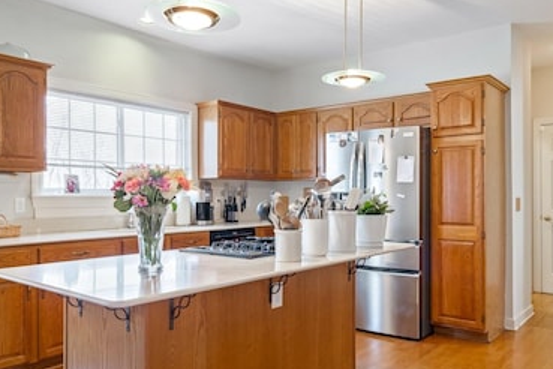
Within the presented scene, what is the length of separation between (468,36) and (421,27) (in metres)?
0.48

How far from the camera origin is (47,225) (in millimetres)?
3897

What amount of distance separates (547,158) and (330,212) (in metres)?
4.29

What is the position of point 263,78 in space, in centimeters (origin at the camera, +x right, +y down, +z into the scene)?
(-15, -124, 591)

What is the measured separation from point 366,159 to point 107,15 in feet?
8.11

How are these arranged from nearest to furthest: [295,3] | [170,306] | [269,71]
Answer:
[170,306] < [295,3] < [269,71]

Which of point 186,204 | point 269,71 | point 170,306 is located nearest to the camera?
point 170,306

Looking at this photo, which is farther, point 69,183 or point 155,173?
point 69,183

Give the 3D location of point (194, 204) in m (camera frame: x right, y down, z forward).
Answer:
(-0.82, 0.21, 5.01)

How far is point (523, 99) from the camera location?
178 inches

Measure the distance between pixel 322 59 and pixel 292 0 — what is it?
1.71 meters

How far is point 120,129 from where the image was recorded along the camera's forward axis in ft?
14.9

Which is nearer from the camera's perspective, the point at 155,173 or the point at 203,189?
the point at 155,173

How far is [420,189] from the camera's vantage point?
411cm

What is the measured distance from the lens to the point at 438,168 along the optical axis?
4.16 meters

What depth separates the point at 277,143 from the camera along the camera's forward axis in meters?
5.57

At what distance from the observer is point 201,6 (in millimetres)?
1988

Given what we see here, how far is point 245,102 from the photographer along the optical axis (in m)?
5.67

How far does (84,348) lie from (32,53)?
2646 mm

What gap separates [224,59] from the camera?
5.43 m

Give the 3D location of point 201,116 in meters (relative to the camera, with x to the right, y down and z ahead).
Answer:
(-0.75, -0.69, 5.09)

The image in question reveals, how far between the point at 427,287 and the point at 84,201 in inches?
116

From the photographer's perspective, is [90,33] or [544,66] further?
[544,66]
